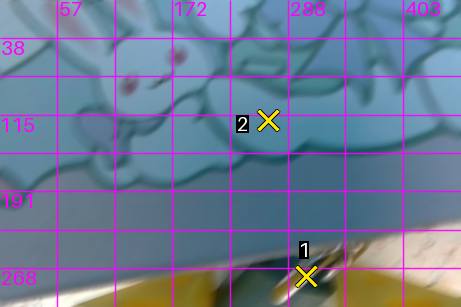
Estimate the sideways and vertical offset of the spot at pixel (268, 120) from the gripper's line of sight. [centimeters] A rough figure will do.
0 centimeters to the left / 6 centimeters up
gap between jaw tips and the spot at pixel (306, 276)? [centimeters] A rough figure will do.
2 centimeters
